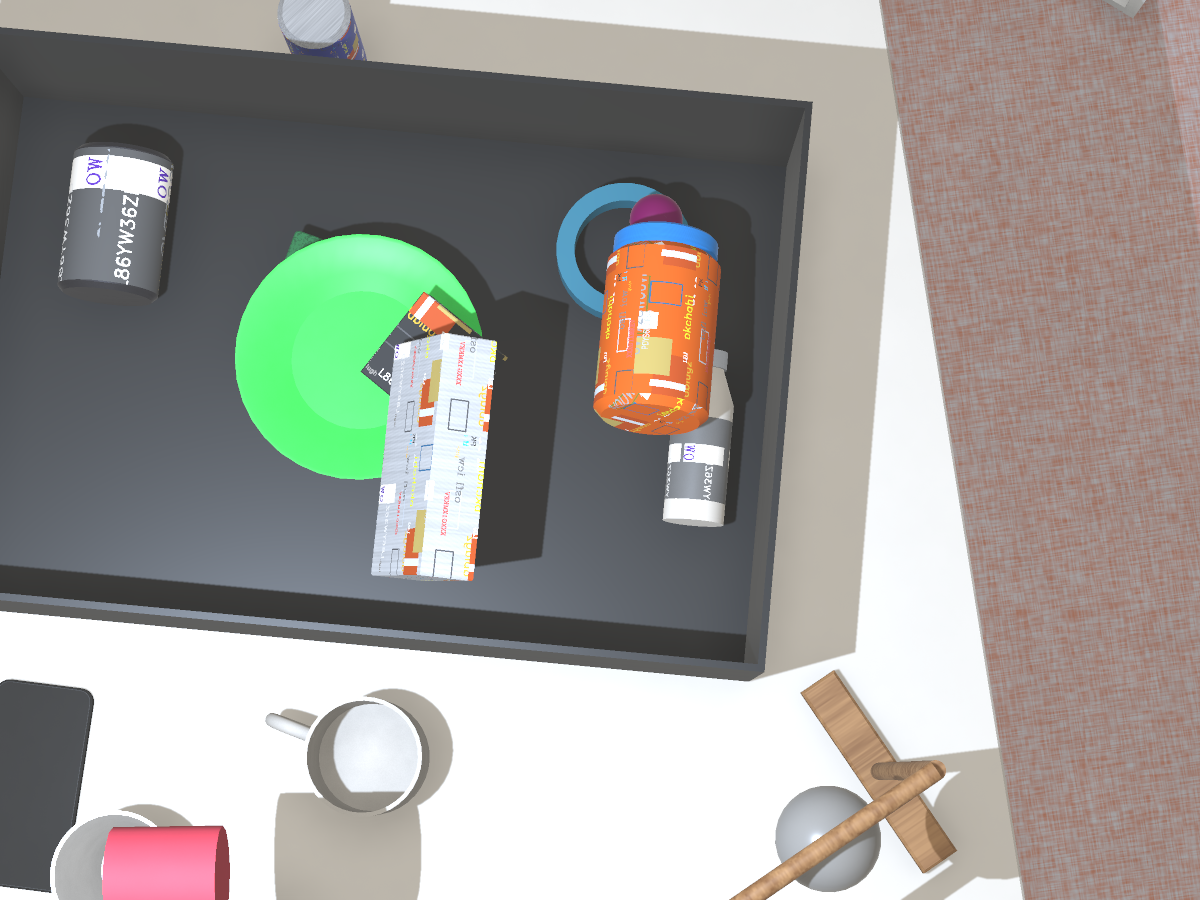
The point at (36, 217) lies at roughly 6.1 feet from the camera.
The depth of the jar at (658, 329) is 5.7 feet.
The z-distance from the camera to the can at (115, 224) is 5.9 feet.
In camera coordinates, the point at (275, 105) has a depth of 6.0 feet.
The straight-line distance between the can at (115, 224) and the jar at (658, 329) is 1.3 feet.
